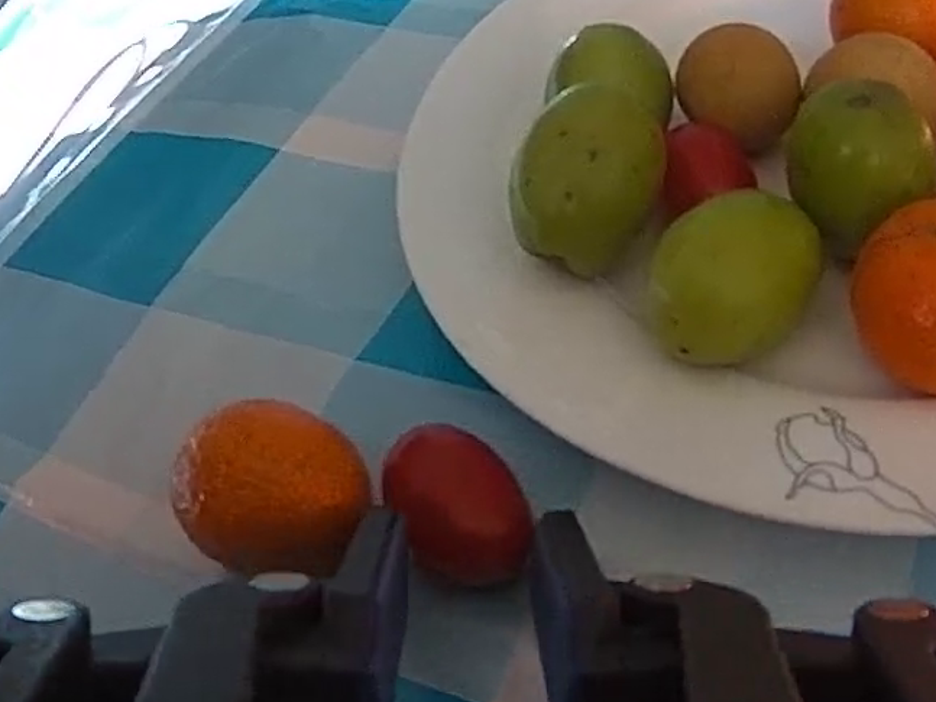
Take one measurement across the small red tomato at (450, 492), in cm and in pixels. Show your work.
Actual size ≈ 2.8 cm
Endpoints: (416, 429), (500, 583)
Size in pixels = √((500 - 416)² + (583 - 429)²) = 175 px
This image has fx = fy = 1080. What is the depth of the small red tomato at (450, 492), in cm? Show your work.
Distance = focal length × actual size / size in pixels = 1080 × 2.8 / 175 = 17.3 cm
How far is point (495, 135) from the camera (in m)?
0.24
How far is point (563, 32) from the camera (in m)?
0.26
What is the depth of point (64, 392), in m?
0.23
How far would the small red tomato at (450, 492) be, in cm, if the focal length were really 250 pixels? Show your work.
Distance = focal length × actual size / size in pixels = 250 × 2.8 / 175 = 4.0 cm
